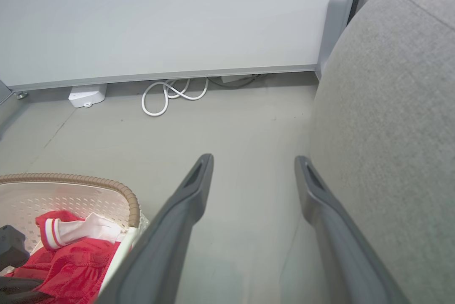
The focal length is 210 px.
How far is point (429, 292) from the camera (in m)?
0.093
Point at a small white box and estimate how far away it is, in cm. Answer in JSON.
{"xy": [86, 95], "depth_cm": 60.5}
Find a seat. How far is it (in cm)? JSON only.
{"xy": [430, 127], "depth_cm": 10.7}
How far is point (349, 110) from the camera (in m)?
0.186
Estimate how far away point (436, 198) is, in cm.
9.7
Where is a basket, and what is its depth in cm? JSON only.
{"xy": [114, 185], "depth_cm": 26.1}
